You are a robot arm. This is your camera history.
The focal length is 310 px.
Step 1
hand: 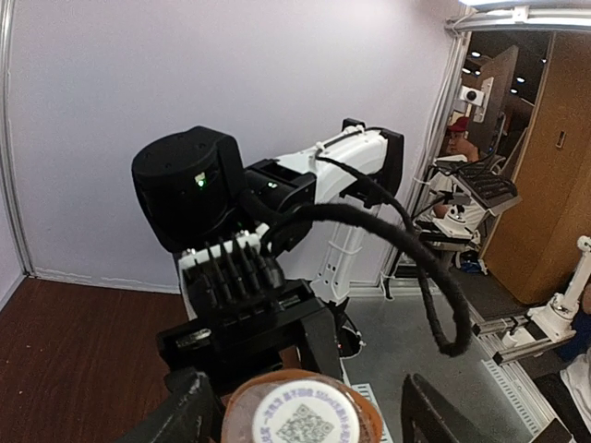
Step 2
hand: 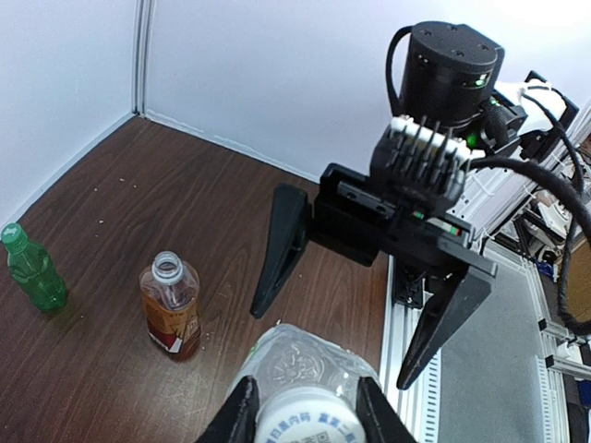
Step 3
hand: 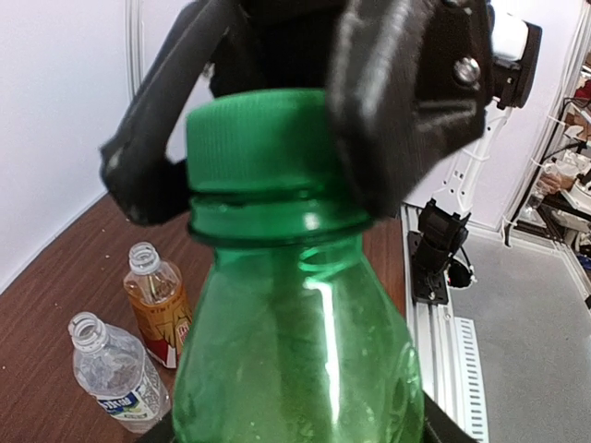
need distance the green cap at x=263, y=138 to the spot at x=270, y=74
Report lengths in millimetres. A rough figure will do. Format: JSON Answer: {"estimate_mm": 59}
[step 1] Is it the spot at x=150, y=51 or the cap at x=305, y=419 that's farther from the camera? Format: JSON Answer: {"estimate": "spot at x=150, y=51"}
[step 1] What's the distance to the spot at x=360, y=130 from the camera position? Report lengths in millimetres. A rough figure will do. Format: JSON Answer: {"estimate_mm": 393}
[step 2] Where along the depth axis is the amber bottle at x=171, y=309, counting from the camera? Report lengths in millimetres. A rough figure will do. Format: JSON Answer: {"estimate_mm": 295}
